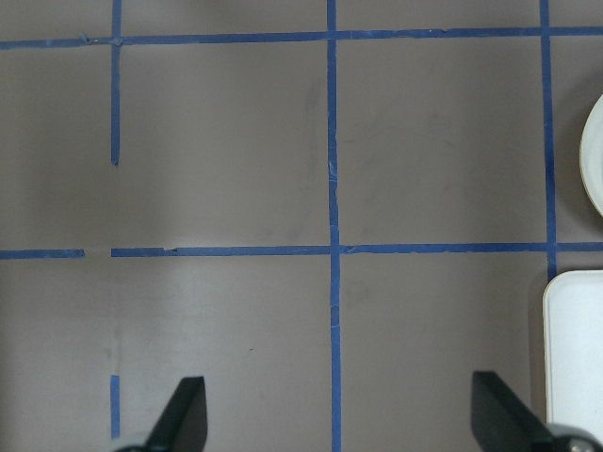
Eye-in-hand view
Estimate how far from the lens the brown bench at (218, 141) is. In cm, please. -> 48.4 cm
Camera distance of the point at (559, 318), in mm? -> 469 mm
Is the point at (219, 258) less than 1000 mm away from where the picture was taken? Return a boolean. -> true
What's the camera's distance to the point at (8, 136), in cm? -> 49.0 cm
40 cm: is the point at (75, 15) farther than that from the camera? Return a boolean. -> true
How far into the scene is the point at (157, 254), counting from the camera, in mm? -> 486 mm
